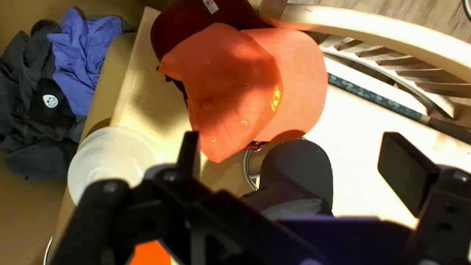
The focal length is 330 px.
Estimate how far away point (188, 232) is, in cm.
9.9
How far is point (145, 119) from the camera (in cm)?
61.3
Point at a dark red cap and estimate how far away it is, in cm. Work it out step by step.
Location: (202, 10)
Edge pixels: (151, 29), (248, 1)
Apparent size = √((248 − 151)² + (29 − 1)²) = 101 px
Real size ≈ 16.6 cm
Depth = focal length × real size / apparent size = 330 × 16.6 / 101 = 54.2 cm
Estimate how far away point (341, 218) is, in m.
0.097
